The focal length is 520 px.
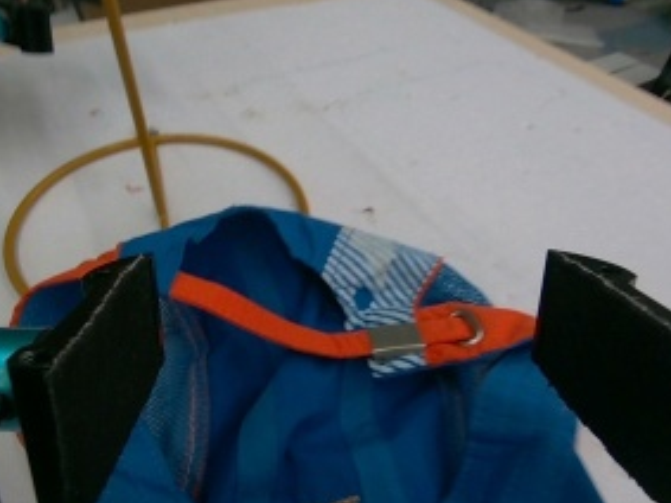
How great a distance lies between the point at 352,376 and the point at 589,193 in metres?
0.209

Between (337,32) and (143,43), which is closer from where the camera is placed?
(143,43)

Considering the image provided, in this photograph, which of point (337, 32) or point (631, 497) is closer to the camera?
point (631, 497)

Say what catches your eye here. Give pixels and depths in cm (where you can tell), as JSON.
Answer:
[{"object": "metal buckle", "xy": [401, 340], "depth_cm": 19.8}, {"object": "orange strap", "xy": [314, 328]}]

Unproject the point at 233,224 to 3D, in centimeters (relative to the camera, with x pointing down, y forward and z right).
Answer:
(-1.1, 21.6, -4.3)

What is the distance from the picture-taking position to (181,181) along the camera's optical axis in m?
0.304

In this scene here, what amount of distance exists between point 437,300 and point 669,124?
0.285 meters

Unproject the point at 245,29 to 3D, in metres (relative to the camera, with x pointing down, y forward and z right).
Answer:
(-0.204, 0.472, -0.083)

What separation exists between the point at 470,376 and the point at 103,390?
14.5cm

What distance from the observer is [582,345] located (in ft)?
0.299

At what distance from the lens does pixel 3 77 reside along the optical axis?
38.4 cm

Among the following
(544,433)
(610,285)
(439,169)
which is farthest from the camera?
(439,169)

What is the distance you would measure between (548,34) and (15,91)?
231.6 cm

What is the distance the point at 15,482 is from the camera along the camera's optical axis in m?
0.174

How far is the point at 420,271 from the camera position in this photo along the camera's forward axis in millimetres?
224

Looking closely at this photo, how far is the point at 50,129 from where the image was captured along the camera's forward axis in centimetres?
33.7

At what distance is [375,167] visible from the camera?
0.327 metres

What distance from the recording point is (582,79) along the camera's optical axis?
1.432 feet
